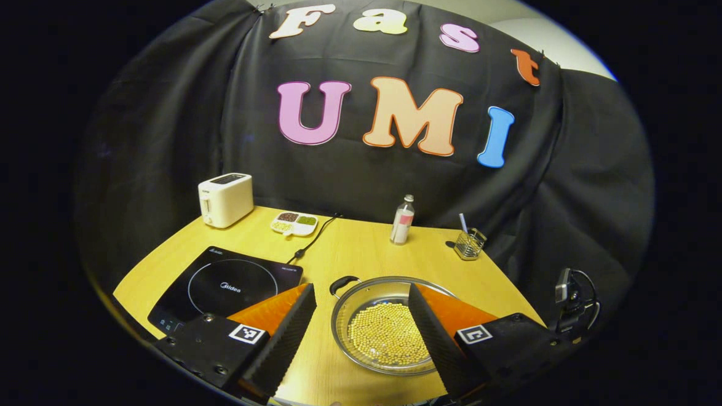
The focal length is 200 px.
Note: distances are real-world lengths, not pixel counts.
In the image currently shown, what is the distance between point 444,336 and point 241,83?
1071 millimetres

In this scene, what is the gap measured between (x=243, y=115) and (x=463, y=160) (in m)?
0.963

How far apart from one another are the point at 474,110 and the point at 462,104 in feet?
0.188

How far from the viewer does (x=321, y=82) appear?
24.35 inches

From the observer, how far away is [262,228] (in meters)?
0.619

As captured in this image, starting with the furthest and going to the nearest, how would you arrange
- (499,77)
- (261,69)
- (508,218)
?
(508,218), (261,69), (499,77)

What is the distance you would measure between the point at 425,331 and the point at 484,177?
808 mm

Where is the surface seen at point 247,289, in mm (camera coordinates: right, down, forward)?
(-218, 187, 297)

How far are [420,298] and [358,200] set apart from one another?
26.66 inches

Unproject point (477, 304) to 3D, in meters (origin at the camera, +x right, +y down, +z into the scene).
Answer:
(0.297, 0.297, 0.375)

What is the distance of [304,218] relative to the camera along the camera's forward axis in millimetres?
715

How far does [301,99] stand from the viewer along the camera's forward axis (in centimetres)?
65.6

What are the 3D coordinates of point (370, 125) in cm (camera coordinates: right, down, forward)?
(3.4, -31.7, 66.2)

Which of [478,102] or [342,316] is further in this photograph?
[478,102]

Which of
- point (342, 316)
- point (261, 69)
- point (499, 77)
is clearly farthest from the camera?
point (261, 69)

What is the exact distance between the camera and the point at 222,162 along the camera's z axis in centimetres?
75.3

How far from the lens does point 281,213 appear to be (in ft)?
2.383

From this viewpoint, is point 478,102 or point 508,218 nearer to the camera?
point 478,102

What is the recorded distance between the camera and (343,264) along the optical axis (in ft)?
1.703

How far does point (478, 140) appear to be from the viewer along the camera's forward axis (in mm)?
636

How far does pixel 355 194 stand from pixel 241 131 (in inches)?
24.19

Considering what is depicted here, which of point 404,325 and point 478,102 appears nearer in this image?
point 404,325
